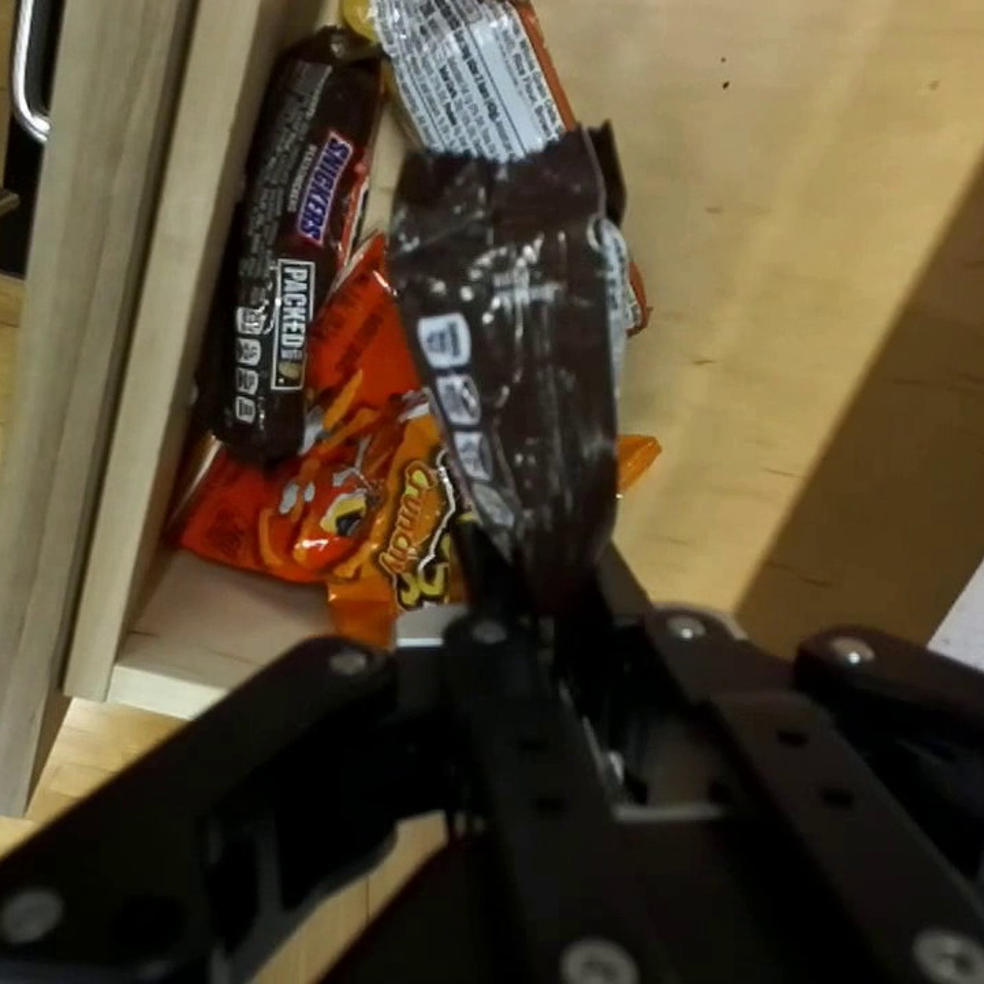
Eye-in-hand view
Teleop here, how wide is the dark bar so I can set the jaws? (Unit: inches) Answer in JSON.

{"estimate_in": 1.0}

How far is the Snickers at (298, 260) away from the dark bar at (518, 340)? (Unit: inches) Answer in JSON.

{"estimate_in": 6.6}

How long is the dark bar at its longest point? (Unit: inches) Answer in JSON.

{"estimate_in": 2.1}

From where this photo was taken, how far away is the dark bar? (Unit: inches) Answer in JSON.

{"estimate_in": 5.0}

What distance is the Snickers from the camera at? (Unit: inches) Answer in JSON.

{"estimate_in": 11.1}

